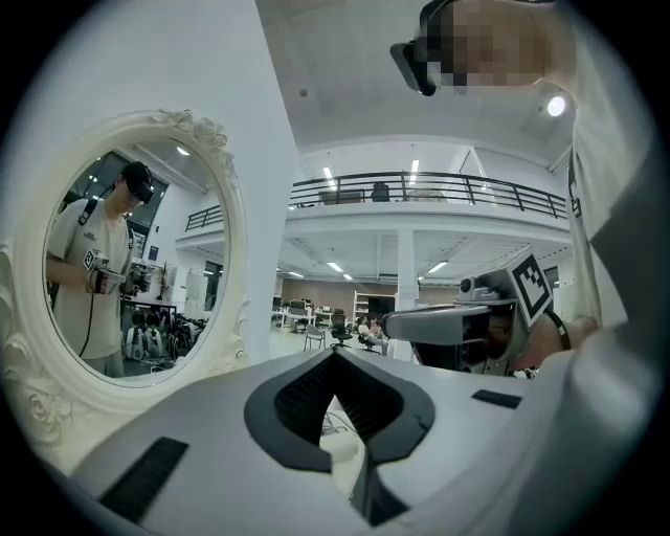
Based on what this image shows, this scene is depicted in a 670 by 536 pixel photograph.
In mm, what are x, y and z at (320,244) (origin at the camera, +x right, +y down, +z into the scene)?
(-338, -551, 3858)

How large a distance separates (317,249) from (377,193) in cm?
209.5

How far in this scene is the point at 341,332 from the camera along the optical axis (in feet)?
14.681

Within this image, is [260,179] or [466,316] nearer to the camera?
[466,316]

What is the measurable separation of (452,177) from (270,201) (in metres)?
3.675

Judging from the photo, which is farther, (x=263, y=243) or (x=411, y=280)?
(x=411, y=280)

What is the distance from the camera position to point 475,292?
0.143 m

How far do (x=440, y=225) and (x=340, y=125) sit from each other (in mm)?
3242

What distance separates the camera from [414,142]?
334.3cm

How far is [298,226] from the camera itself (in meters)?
2.941

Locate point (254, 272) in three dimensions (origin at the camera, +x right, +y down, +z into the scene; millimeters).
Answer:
(-288, 22, 538)

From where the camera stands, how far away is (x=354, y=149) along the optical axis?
3.862 metres

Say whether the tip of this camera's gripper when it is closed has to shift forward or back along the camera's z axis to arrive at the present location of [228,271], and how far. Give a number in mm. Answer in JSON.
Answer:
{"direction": "forward", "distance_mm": 327}

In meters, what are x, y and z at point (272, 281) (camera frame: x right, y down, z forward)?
(-0.284, 0.066, 0.697)

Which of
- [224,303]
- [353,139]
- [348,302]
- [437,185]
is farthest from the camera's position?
[348,302]

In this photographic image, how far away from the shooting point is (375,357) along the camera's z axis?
0.090 m

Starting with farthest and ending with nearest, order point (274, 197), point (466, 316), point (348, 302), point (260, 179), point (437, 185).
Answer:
1. point (348, 302)
2. point (437, 185)
3. point (274, 197)
4. point (260, 179)
5. point (466, 316)

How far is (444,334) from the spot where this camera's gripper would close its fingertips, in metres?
0.091

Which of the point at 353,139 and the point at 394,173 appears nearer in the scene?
the point at 394,173

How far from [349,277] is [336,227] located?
314.2 centimetres

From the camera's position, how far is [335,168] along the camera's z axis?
4534mm

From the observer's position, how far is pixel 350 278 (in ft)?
18.599

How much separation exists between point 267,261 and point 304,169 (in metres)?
5.237

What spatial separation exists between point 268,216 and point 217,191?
0.242 metres

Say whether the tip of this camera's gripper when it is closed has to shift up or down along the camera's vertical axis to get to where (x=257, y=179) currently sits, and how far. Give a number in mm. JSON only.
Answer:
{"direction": "up", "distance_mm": 370}

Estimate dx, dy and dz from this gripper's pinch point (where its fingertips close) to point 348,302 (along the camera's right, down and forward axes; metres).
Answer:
(0.477, 1.219, 5.491)

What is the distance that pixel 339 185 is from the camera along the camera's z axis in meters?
3.126
